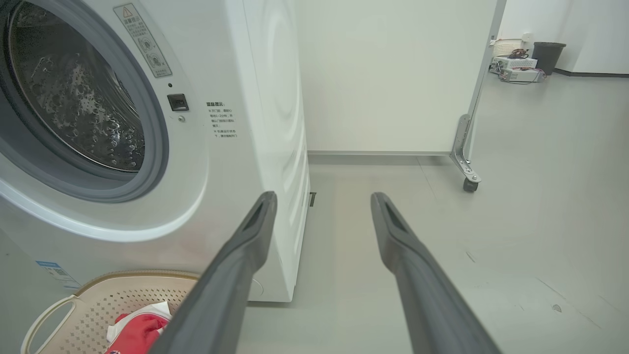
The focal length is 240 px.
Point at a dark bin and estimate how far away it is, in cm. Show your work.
Position in the image: (548, 56)
Endpoints: (534, 48), (557, 60)
Size in pixels = sqrt((557 - 534)^2 + (60 - 48)^2) = 26 px
Real size ≈ 23.6 cm
Depth = focal length * real size / size in pixels = 240 * 23.6 / 26 = 217.8 cm
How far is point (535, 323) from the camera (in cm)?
45.1
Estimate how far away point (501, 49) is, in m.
2.25
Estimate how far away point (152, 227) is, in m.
0.41
